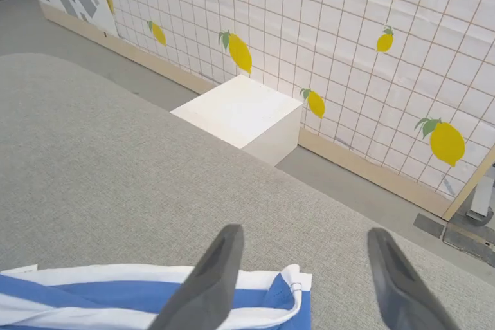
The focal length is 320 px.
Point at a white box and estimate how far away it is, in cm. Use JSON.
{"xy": [239, 116], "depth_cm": 78.2}
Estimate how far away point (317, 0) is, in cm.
66.4
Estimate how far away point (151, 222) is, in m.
0.284
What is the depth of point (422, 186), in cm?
78.8
